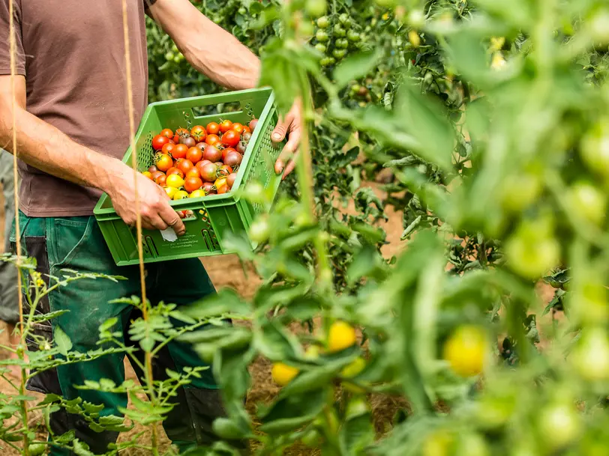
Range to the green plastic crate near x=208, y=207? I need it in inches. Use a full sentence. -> The z-distance from the camera to the green plastic crate near x=208, y=207 is 92.4 in.
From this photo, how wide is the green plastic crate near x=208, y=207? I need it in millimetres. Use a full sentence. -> The width across the green plastic crate near x=208, y=207 works out to 392 mm.
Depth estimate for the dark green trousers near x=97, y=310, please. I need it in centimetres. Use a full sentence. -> From where the picture was taken, the dark green trousers near x=97, y=310 is about 244.9 cm away.
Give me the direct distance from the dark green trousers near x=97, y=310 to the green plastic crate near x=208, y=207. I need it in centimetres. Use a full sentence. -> The dark green trousers near x=97, y=310 and the green plastic crate near x=208, y=207 are 38.6 cm apart.
